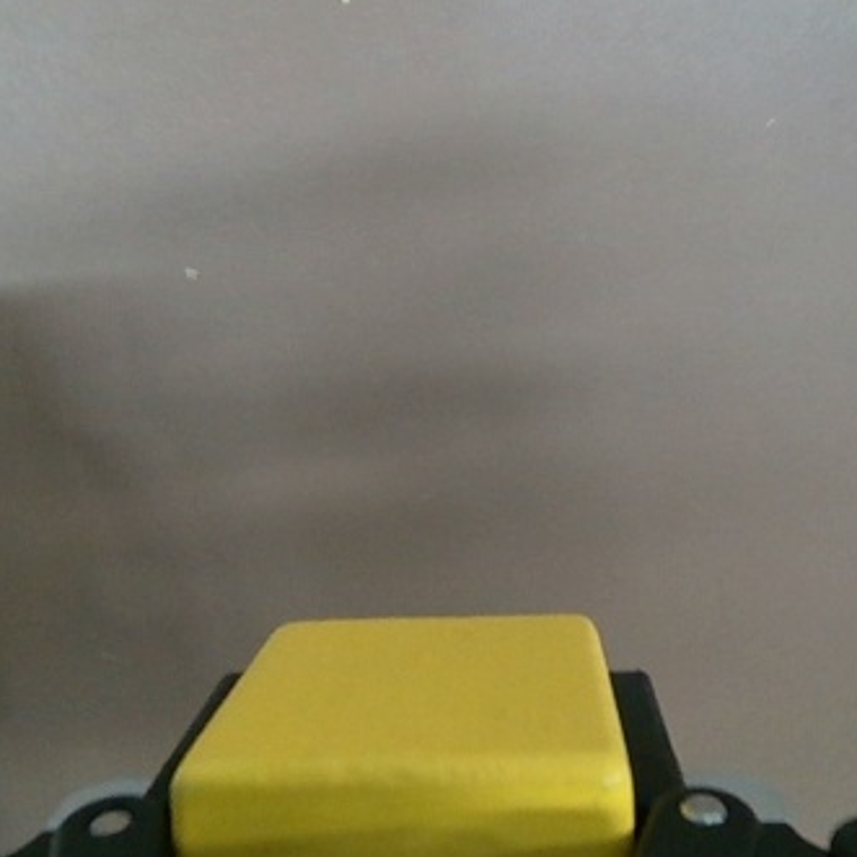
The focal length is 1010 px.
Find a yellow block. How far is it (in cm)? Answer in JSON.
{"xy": [405, 793], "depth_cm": 10.7}
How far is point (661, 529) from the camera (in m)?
0.516
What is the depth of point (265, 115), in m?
0.470
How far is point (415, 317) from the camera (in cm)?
49.3
